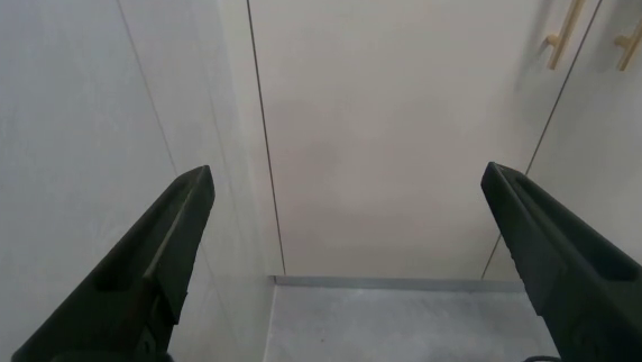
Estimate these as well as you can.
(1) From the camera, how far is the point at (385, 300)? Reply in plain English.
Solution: In camera coordinates, the point at (385, 300) has a depth of 77.9 centimeters.
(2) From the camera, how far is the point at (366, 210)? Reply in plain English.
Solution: In camera coordinates, the point at (366, 210) has a depth of 55.9 centimeters.
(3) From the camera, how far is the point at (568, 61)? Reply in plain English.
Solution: In camera coordinates, the point at (568, 61) has a depth of 41.6 centimeters.
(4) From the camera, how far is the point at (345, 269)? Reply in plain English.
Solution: In camera coordinates, the point at (345, 269) has a depth of 65.7 centimeters.
